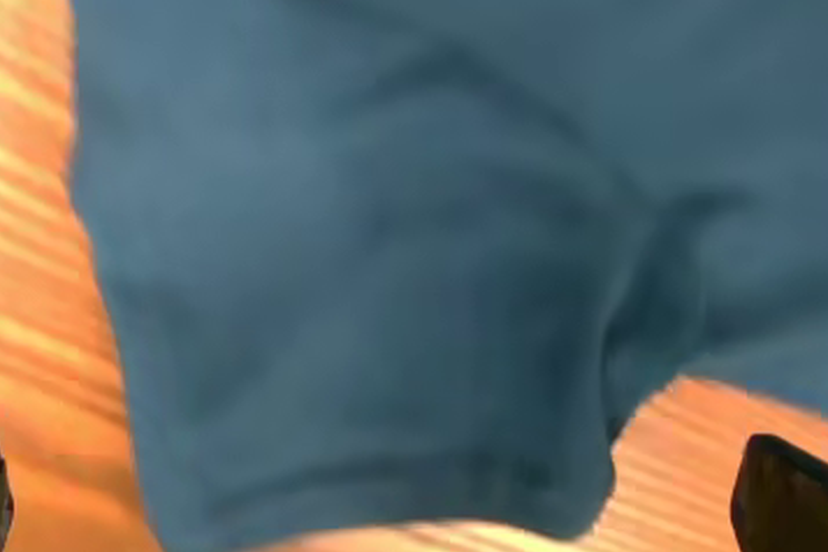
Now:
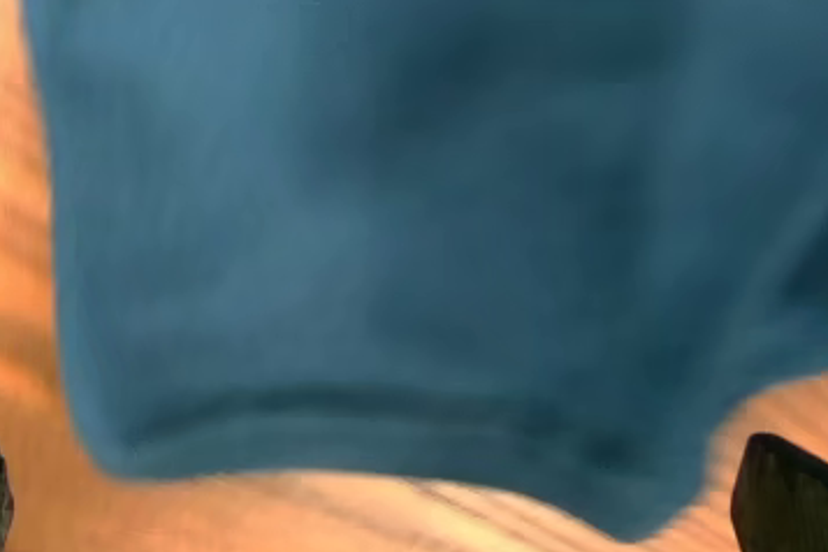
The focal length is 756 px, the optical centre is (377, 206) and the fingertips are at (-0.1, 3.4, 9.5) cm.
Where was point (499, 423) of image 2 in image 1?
[459, 472]
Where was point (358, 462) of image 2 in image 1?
[360, 521]
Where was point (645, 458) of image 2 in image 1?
[561, 471]
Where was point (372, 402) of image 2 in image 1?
[361, 473]
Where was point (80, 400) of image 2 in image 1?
[153, 512]
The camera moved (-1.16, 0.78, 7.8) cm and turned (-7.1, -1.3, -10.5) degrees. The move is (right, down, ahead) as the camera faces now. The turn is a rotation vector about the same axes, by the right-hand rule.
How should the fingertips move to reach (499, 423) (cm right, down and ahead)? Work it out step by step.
Match in image 1: (459, 472)
Lens distortion: small
With the camera's turn undone = (459, 472) rotated by (7.1, 1.3, 10.5) degrees = (433, 383)
Shift in x = 433 - 499 = -66 px
Pixels from centre = 433 - 377 = 56 px
Depth = (focal length * move right - pixels from centre * move ahead) / shift = (756 * (-1.16) - 56 * 7.8) / (-66) = (-876.96 - 436.8) / (-66) = -1313.76 / (-66) = 19.9 cm
Right of the camera = (x - centre x) * depth / focal length = (499 - 377) * 19.9 / 756 = 3.2 cm
Down from the camera = (y - centre y) * depth / focal length = (423 - 206) * 19.9 / 756 = 5.7 cm
From the fingertips = (right, down, depth) - fingertips = (3.2, 5.7, 19.9) - (-0.1, 3.4, 9.5) = (3.3, 2.3, 10.4) cm
Is that point where the fingertips would close? no
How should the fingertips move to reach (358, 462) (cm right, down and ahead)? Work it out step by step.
Match in image 1: (360, 521)
Lens distortion: small
With the camera's turn undone = (360, 521) rotated by (7.1, 1.3, 10.5) degrees = (331, 410)
Shift in y = 410 - 462 = -52 px
Pixels from centre = 410 - 206 = 204 px
Depth = (focal length * move down - pixels from centre * move ahead) / shift = (756 * 0.78 - 204 * 7.8) / (-52) = (589.68 - 1591.2) / (-52) = -1001.52 / (-52) = 19.3 cm
Right of the camera = (x - centre x) * depth / focal length = (358 - 377) * 19.3 / 756 = -0.5 cm
Down from the camera = (y - centre y) * depth / focal length = (462 - 206) * 19.3 / 756 = 6.5 cm
From the fingertips = (right, down, depth) - fingertips = (-0.5, 6.5, 19.3) - (-0.1, 3.4, 9.5) = (-0.4, 3.1, 9.8) cm
Is that point where the fingertips would close? no
